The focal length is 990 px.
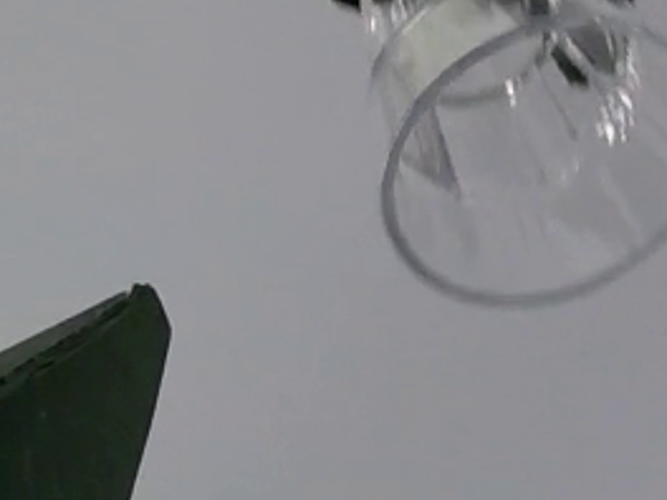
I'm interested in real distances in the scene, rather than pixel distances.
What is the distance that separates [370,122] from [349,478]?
0.262m

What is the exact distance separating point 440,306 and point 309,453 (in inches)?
5.48

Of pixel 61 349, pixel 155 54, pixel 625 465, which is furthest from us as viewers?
pixel 155 54

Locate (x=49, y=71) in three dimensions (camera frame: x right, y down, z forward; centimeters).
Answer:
(-22.0, -14.1, 80.8)

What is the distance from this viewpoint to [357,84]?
29.94 inches

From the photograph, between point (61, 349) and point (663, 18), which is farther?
point (663, 18)

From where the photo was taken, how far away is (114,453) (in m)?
0.139

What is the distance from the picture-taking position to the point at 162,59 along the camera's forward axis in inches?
31.21

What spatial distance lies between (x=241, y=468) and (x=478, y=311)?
20.2cm

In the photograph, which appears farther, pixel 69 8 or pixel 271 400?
pixel 69 8

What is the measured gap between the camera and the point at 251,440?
2.376ft

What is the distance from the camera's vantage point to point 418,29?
25.0 cm

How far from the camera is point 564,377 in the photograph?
0.700 meters

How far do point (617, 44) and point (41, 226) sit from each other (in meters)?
0.609

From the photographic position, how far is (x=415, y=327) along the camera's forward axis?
0.724m

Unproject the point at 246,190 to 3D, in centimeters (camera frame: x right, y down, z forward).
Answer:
(-6.3, -4.5, 75.7)

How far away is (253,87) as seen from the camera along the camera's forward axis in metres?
0.774

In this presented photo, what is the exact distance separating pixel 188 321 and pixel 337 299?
0.110 meters

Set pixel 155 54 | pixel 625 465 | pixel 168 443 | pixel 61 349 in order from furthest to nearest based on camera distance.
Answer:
pixel 155 54 > pixel 168 443 > pixel 625 465 > pixel 61 349

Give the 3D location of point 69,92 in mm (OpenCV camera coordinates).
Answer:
(-203, -124, 800)

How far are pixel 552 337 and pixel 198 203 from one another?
0.281 m

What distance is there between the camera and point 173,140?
775 mm
